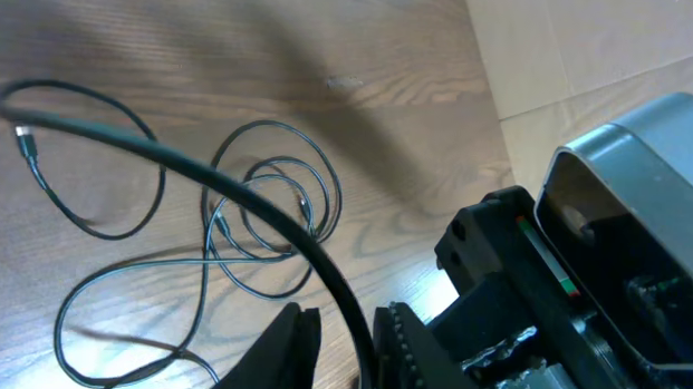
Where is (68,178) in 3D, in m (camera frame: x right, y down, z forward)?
(-0.251, -0.014, 0.324)

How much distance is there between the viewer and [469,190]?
76.3 cm

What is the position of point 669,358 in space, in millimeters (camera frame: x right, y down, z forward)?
(71, 36, 79)

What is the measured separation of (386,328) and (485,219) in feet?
0.189

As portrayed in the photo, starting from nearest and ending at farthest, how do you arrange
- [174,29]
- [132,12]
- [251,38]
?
1. [132,12]
2. [174,29]
3. [251,38]

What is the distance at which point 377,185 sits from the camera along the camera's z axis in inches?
23.03

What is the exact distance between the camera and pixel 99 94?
1.151 feet

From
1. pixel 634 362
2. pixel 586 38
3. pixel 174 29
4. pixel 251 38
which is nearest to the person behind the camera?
pixel 634 362

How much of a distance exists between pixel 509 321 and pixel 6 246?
0.372 metres

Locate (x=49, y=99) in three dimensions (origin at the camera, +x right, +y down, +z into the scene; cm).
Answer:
(-26.8, -8.6, 32.5)

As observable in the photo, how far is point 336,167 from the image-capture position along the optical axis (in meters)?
0.534

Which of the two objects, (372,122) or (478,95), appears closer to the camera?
(372,122)

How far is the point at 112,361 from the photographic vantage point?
12.75 inches

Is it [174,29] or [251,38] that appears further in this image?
[251,38]

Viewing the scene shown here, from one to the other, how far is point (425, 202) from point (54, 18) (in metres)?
0.557

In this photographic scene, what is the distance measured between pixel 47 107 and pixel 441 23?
0.740m

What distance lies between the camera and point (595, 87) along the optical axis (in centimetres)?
74.5

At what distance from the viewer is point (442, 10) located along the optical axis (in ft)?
2.665

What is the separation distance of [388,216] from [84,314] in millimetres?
411

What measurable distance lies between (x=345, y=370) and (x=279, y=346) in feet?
1.522

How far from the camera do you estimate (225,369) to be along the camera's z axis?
0.387 m

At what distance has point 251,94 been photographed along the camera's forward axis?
46.1 centimetres

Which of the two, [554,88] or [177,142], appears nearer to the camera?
[177,142]
